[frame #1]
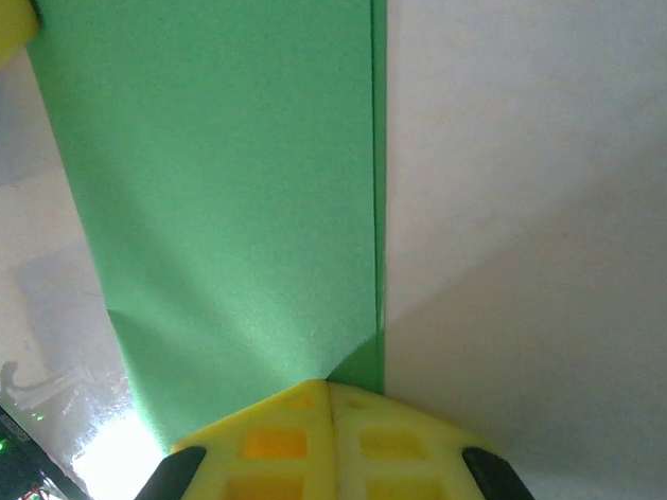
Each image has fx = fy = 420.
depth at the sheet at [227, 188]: 7.8 centimeters.
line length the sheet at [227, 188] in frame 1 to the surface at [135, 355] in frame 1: 9.2 centimeters.
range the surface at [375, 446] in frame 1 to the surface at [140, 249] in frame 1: 7.5 centimeters.
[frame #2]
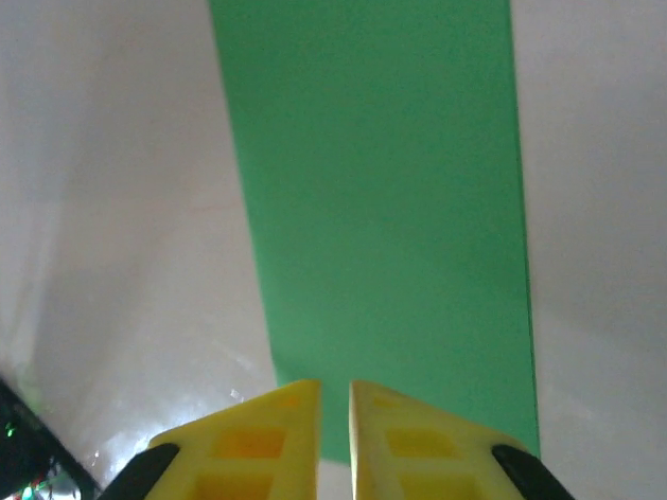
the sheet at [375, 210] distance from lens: 13.2 centimeters.
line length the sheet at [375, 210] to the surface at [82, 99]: 17.6 centimeters.
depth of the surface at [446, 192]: 11.8 centimeters.
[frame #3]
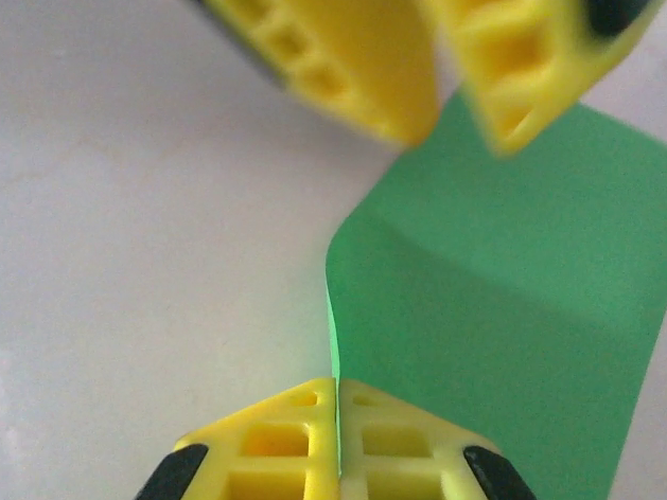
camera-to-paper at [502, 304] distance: 13.0 centimeters.
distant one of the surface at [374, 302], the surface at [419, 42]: The surface at [374, 302].
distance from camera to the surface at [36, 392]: 10.0 centimeters.
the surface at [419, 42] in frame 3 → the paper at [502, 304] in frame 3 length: 8.0 centimeters.
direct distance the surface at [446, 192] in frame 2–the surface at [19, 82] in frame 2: 26.7 centimeters.
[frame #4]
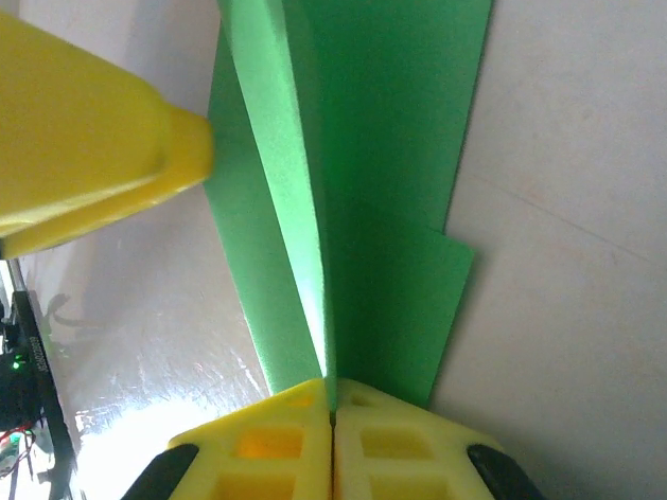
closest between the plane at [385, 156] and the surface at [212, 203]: The plane at [385, 156].
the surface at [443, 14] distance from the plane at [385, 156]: 2.8 centimeters.
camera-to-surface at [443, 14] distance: 7.8 centimeters.
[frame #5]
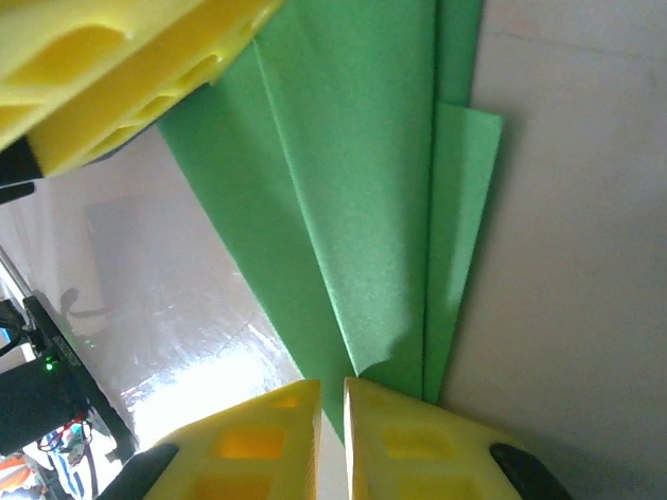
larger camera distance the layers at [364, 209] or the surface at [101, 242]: The surface at [101, 242].
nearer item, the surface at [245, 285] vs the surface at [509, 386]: The surface at [509, 386].
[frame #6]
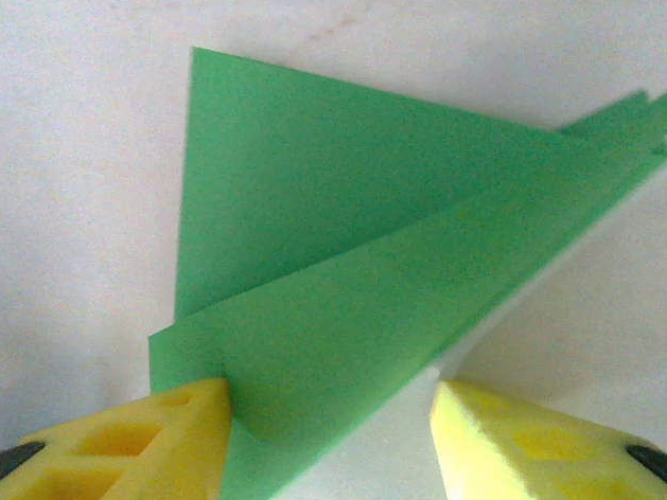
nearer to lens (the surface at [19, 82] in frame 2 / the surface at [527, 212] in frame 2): The surface at [527, 212] in frame 2.
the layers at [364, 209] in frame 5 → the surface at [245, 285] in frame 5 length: 5.3 centimeters.
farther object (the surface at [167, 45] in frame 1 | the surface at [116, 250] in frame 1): The surface at [116, 250] in frame 1.
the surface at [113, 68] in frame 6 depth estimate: 9.6 centimeters.
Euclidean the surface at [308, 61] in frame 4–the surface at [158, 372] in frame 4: 14.3 centimeters.
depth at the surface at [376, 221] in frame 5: 7.3 centimeters.
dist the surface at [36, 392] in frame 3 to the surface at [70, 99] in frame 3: 9.4 centimeters.
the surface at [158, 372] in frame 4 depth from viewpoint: 17.8 centimeters.
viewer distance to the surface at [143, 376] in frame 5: 21.8 centimeters.
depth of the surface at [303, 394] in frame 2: 8.2 centimeters.
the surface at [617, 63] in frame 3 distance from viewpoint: 6.1 centimeters.
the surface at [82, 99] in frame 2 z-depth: 21.2 centimeters.
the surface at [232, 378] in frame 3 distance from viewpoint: 10.9 centimeters.
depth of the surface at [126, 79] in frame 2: 18.8 centimeters.
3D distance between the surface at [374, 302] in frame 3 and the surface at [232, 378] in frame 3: 4.5 centimeters.
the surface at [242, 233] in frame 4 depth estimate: 12.9 centimeters.
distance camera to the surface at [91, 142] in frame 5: 7.1 centimeters.
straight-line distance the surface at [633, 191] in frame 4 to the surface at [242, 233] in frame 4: 9.9 centimeters.
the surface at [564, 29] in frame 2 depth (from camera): 9.5 centimeters.
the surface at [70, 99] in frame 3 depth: 13.7 centimeters.
